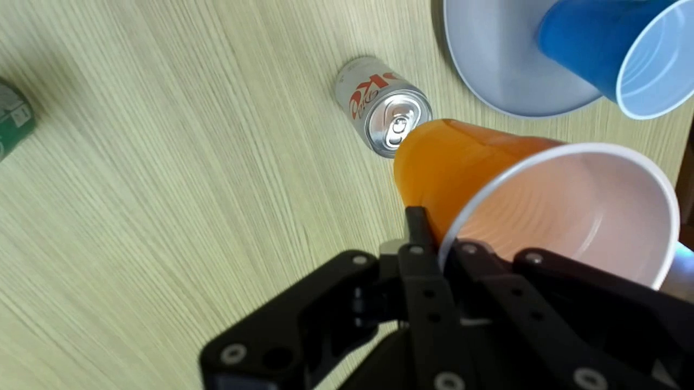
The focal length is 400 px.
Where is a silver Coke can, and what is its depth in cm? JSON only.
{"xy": [374, 103], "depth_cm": 28.3}
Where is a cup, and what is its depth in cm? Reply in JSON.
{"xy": [455, 162], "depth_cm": 15.6}
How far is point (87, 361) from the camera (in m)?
0.48
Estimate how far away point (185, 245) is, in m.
0.43
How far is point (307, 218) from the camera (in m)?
0.45
